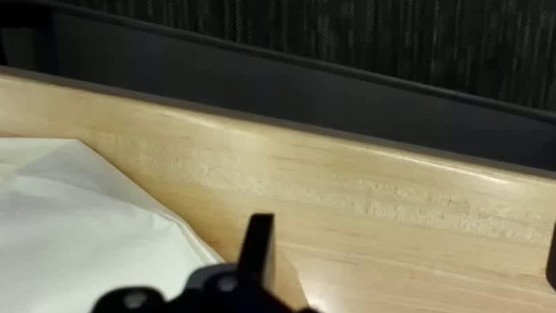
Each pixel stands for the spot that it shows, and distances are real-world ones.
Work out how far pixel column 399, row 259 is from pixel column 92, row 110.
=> 25.3 centimeters
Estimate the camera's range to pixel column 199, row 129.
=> 37.0 centimeters
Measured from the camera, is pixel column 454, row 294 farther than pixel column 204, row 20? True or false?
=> False
